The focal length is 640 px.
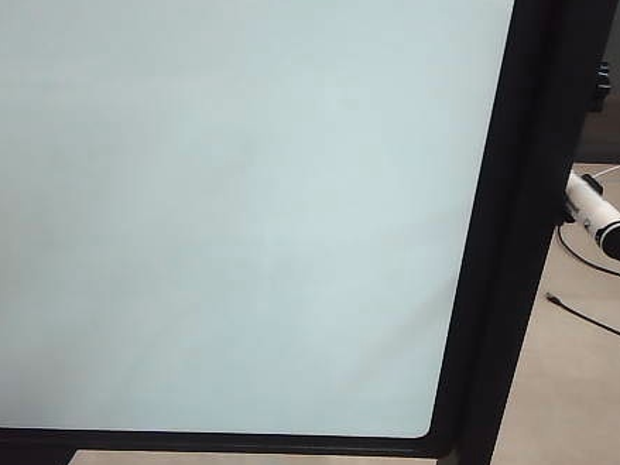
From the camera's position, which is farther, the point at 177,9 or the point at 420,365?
the point at 420,365

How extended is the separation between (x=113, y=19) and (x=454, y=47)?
0.14 meters

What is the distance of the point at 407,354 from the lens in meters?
0.35

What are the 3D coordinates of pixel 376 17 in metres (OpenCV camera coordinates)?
(0.027, -0.087, 0.264)

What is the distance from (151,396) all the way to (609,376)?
1385mm

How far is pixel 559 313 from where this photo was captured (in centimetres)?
168.5

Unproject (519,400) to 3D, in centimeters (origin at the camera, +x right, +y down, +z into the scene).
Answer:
(45.7, 36.7, 138.6)

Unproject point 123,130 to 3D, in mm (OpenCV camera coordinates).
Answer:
(-82, -45, 287)

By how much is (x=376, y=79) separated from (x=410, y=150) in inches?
1.44

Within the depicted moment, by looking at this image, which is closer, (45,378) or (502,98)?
(502,98)

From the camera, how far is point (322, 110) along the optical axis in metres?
0.28

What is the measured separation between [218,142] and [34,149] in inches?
3.22

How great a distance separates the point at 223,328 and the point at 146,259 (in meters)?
0.06

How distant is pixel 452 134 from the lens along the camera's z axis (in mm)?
289

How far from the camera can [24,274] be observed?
12.73 inches

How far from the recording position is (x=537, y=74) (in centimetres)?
26.7

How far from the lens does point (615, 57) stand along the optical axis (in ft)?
7.70

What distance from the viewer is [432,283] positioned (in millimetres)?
329

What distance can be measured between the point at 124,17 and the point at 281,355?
186 mm

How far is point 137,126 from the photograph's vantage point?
28.6 centimetres
